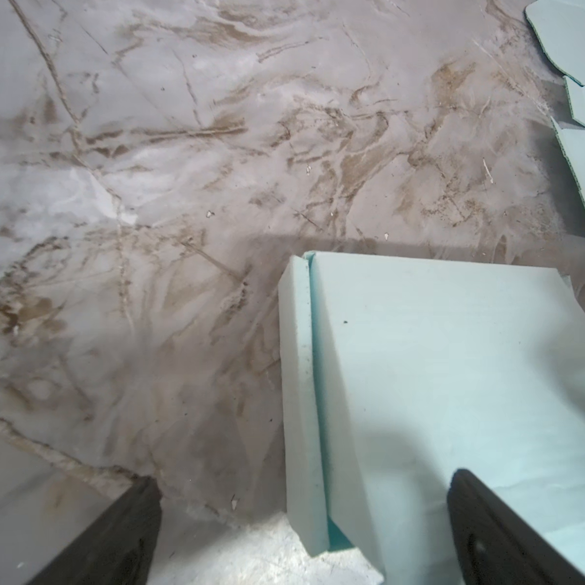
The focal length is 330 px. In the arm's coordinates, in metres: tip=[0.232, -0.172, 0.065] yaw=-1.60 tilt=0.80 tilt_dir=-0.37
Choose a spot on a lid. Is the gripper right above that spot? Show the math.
Lid: at (448, 355)
Spot straight below the gripper: (256, 465)
Gap right in the picture ≈ 0.061 m
Gap up in the picture ≈ 0.041 m
Picture right, in the arm's axes = (cos(yaw), sin(yaw)) = (cos(-1.60), sin(-1.60)) = (-0.029, -1.000)
Picture up, in the arm's axes = (-sin(yaw), cos(yaw)) = (1.000, -0.029)
Move = gap right × picture right + gap up × picture up = 0.061 × (-0.029, -1.000) + 0.041 × (1.000, -0.029) = (0.039, -0.062) m
New position = tip + move = (0.232, -0.172) + (0.039, -0.062) = (0.271, -0.234) m
Distance to move = √(0.039² + (-0.062)²) = 0.073 m
Lined up (within 0.02 m)? 0.073 ≥ 0.02, so no
